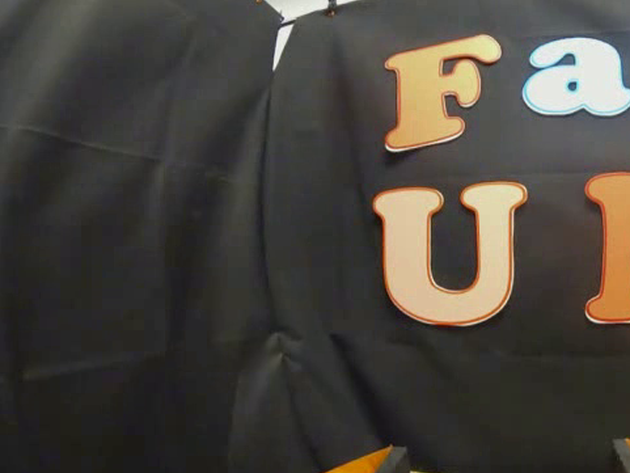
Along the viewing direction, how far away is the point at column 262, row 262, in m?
0.967 meters
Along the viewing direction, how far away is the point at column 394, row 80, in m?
0.950 meters
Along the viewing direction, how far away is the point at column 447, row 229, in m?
0.805 meters
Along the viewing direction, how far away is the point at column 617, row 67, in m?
0.639 meters
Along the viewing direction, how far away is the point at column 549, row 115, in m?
0.714 meters
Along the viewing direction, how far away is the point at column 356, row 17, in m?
1.076 meters
